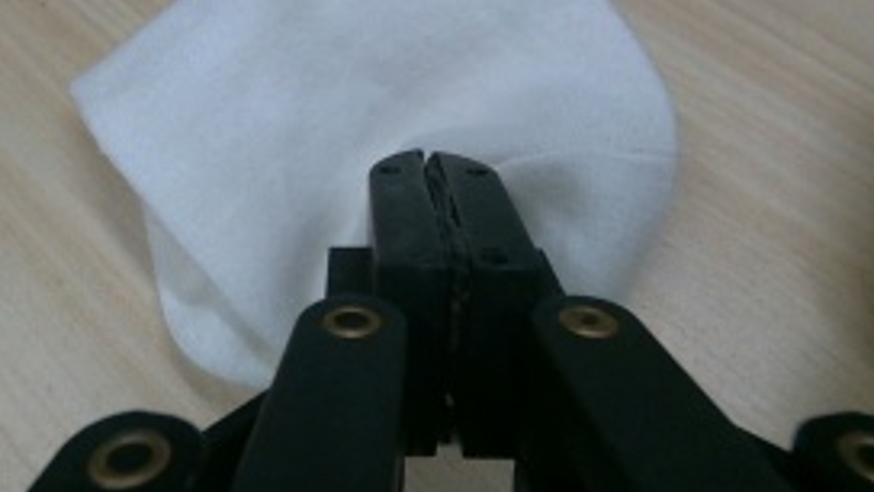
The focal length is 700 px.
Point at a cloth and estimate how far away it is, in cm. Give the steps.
Location: (406, 27)
Endpoints: (166, 314), (605, 0)
Span in pixels = √((605 - 166)² + (314 - 0)²) = 540 px
Real span ≈ 8.1 cm
Depth = focal length × real span / span in pixels = 700 × 8.1 / 540 = 10.5 cm
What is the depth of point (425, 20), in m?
0.101
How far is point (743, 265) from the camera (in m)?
0.114
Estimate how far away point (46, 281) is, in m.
0.118
